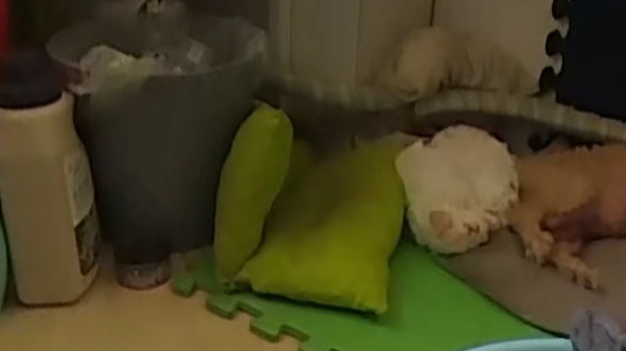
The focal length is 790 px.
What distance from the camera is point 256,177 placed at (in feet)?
2.92

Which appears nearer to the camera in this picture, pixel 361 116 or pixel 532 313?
pixel 532 313

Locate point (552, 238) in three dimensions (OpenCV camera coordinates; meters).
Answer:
(0.298, 0.079, 0.988)

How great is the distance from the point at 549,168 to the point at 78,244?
595 millimetres

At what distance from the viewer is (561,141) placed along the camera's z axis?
1.15 metres

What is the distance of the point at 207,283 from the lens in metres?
0.92

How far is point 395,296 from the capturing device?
883 millimetres

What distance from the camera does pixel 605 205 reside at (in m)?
1.00

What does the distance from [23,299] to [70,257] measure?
0.08m

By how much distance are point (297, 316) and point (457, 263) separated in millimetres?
230

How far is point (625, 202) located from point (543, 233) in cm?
11.8

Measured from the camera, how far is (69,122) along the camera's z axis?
838 mm

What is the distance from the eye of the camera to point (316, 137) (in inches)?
48.32

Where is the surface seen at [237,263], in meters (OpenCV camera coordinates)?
(-0.086, 0.101, 0.906)

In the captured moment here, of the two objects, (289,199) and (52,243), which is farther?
(289,199)

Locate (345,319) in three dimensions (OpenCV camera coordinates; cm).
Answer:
(3.6, 15.6, 85.5)

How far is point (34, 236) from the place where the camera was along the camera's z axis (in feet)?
2.82

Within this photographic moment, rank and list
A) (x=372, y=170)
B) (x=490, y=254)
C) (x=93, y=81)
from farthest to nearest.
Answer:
(x=372, y=170), (x=490, y=254), (x=93, y=81)

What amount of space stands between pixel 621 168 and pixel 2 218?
2.518 ft

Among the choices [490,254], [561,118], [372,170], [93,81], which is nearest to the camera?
[93,81]

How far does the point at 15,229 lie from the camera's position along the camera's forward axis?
856 mm

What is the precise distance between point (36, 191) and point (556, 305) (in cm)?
58.2

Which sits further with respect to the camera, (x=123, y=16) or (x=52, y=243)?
(x=123, y=16)
